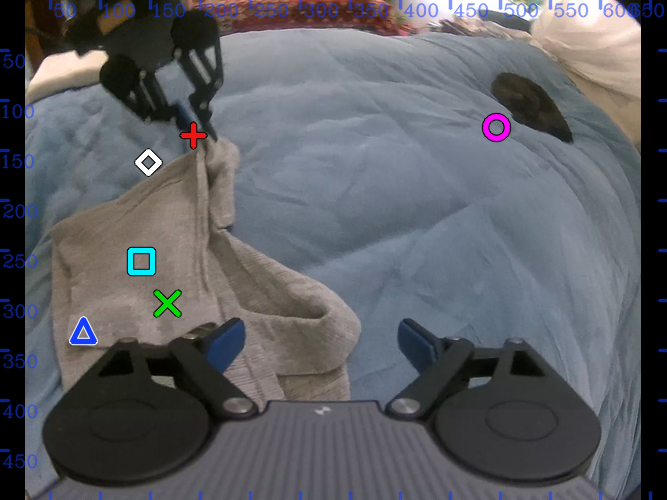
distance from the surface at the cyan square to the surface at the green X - 5.7 centimeters.
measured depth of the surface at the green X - 20.7 centimeters.
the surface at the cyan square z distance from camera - 22.7 centimeters.
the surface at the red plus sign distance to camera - 28.0 centimeters.
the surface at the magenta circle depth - 48.4 centimeters.
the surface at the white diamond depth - 30.7 centimeters.
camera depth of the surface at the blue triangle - 18.1 centimeters.
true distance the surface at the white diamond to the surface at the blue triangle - 22.5 centimeters.
